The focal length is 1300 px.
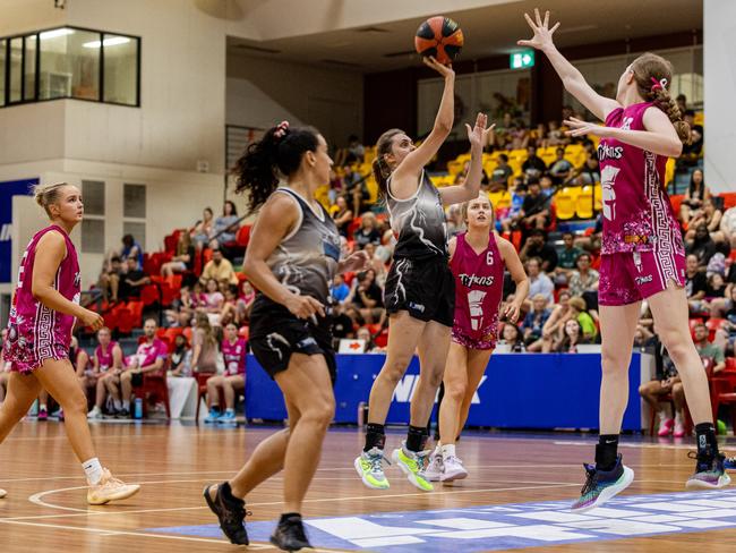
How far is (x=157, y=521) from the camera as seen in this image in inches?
246

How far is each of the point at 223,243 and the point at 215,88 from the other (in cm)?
498

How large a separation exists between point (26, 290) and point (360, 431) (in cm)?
899

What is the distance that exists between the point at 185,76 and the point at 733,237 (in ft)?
47.6

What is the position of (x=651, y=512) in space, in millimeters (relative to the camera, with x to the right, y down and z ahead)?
(1397, 1163, 6395)

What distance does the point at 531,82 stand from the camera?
30734 mm

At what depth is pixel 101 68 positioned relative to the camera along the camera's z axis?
26.8 metres

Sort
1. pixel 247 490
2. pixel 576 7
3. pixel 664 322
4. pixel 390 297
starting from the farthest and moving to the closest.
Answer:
pixel 576 7, pixel 390 297, pixel 664 322, pixel 247 490

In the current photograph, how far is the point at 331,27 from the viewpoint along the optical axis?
27391 mm

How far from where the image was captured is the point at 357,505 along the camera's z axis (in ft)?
22.7

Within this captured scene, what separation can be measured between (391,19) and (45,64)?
23.4 feet

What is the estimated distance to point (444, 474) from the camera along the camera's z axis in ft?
26.9

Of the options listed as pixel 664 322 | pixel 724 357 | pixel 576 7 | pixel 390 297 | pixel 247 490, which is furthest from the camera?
pixel 576 7

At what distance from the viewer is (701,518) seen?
6156 mm

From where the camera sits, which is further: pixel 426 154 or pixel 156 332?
pixel 156 332

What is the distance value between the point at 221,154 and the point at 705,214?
45.7 ft

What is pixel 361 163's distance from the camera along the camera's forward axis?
29.4 m

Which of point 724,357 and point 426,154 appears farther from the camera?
point 724,357

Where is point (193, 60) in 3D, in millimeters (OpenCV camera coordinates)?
(-3823, -4714, 28375)

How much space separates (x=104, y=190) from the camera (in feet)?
89.0

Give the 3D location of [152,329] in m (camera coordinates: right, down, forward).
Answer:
(-3.33, 0.81, 20.02)

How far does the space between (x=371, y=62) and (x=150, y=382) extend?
46.4 feet

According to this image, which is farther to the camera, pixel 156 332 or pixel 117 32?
pixel 117 32
